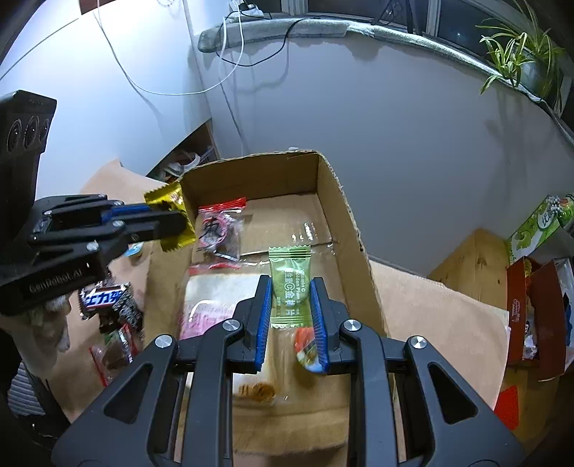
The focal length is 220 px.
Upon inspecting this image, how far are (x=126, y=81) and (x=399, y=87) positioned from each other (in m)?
0.639

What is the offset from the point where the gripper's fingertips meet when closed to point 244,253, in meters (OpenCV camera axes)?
(-0.047, -0.009, 0.098)

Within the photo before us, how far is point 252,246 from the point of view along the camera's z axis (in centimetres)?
23.1

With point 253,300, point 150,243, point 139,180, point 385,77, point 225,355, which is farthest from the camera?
point 385,77

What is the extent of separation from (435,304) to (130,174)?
0.518m

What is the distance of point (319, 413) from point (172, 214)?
0.632 feet

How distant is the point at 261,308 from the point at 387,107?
0.505 m

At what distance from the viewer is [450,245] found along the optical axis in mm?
620

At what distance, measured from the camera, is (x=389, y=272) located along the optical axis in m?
0.212

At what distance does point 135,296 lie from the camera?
0.207 metres

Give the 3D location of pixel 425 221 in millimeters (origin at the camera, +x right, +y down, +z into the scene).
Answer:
(435, -18, 605)

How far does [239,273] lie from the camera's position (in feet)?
0.602

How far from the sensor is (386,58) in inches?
12.71

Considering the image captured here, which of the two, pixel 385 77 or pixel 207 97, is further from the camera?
pixel 207 97

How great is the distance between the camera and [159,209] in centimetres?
14.1

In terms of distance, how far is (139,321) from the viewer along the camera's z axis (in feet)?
0.590

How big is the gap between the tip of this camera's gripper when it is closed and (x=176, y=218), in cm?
8.7

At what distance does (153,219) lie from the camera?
0.404 ft

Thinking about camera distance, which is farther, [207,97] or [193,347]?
[207,97]

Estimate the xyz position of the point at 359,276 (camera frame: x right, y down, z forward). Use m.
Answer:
(0.056, 0.039, 0.164)

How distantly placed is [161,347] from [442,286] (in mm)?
257

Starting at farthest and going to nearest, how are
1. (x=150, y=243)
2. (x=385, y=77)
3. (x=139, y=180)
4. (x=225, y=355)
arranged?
1. (x=385, y=77)
2. (x=139, y=180)
3. (x=150, y=243)
4. (x=225, y=355)

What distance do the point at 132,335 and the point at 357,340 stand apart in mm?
228

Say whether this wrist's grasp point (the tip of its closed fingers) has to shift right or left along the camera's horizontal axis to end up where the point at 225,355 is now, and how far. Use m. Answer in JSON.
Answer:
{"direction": "left", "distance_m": 0.022}

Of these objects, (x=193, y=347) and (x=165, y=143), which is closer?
(x=193, y=347)

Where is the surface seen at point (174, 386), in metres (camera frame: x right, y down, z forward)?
(-0.039, 0.055, 0.054)

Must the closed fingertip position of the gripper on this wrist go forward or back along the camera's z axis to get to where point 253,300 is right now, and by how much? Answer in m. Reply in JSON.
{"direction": "back", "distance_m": 0.032}
